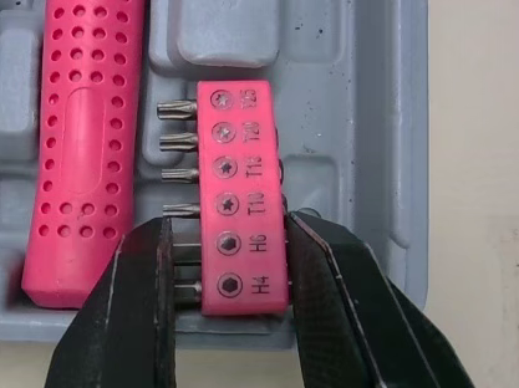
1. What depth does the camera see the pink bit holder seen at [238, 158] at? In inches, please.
It's about 3.9 in away.
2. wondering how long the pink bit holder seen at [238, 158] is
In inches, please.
Best guess, 1.9 in.
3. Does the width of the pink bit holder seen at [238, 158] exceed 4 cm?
nope
